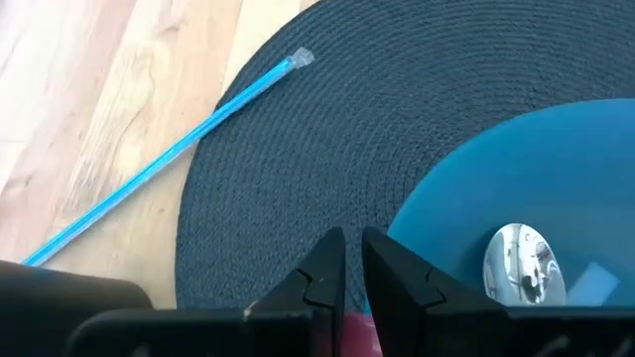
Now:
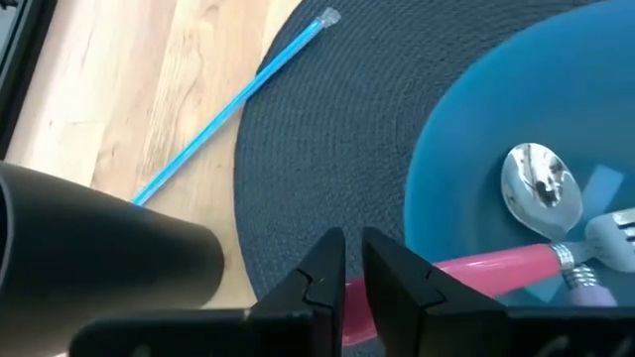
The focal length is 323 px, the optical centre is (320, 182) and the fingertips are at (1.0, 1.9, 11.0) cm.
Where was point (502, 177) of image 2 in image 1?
[486, 256]
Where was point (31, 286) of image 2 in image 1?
out of view
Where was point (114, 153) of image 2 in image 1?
[30, 182]
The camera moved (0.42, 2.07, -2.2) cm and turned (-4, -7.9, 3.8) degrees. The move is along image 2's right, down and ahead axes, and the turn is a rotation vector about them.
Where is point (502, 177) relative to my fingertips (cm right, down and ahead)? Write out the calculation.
In image 1: (486, 256)
Lens distortion: small
Without the rotation = (486, 256) rotated by (4, 7.9, -3.8) degrees = (549, 225)
Parallax in y = 225 - 177 = 48 px
Pixels from centre = 225 - 182 = 43 px
Depth = (focal length * move down - pixels from centre * move ahead) / parallax = (323 * 2.07 - 43 * (-2.2)) / 48 = (668.61 - (-94.6)) / 48 = 763.21 / 48 = 15.9 cm
Right of the camera ~ 9.1 cm
Down from the camera ~ -0.3 cm
From the fingertips = (right, down, depth) - fingertips = (9.1, -0.3, 15.9) - (1.0, 1.9, 11.0) = (8.1, -2.2, 4.9) cm
If I closed now, would that point be between the fingertips? no
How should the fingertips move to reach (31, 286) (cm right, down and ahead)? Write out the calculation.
In image 1: out of view, so can't triangulate
Depth by eye ~ 9.7 cm
Right of the camera ~ -8.8 cm
Down from the camera ~ 3.1 cm
From the fingertips = (right, down, depth) - fingertips = (-8.8, 3.1, 9.7) - (1.0, 1.9, 11.0) = (-9.8, 1.2, -1.3) cm
If I closed now, would that point be between the fingertips? no
